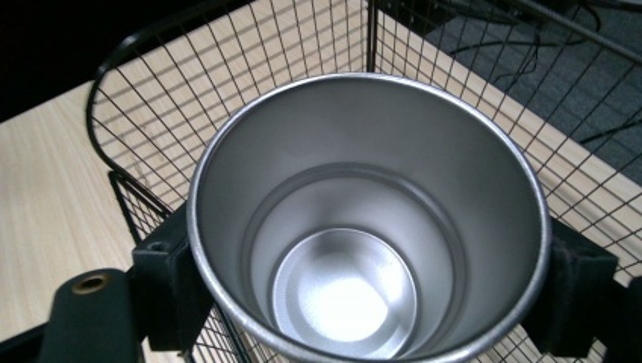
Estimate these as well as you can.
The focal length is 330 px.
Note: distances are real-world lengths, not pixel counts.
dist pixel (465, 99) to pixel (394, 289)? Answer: 274 mm
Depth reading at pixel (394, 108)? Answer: 89 mm
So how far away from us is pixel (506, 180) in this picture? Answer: 73 mm
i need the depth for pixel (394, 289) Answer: 114 mm
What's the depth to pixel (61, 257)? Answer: 282 mm
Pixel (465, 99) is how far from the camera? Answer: 330 mm
